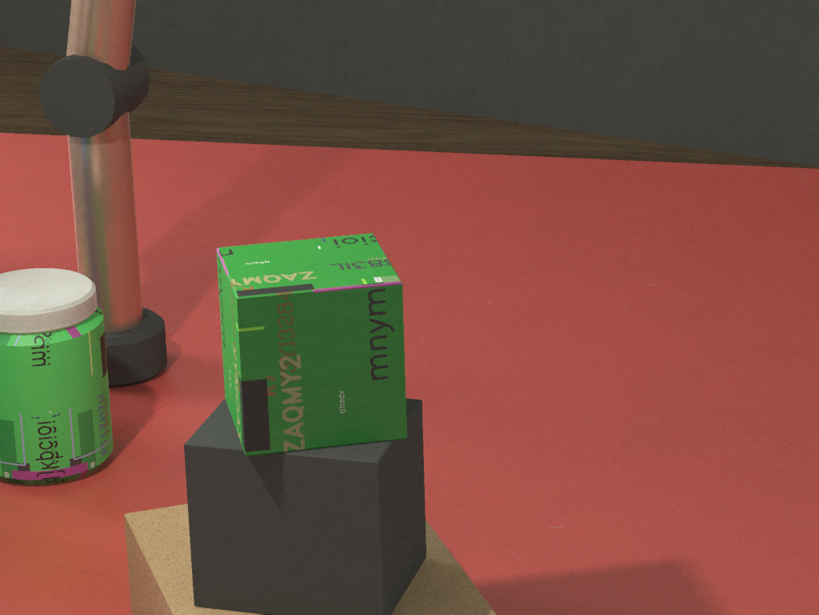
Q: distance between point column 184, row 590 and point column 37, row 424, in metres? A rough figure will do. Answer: 0.3 metres
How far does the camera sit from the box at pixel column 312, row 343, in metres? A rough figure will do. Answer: 1.2 metres
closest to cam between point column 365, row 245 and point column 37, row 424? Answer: Point column 365, row 245
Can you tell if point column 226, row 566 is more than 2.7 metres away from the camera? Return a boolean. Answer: False
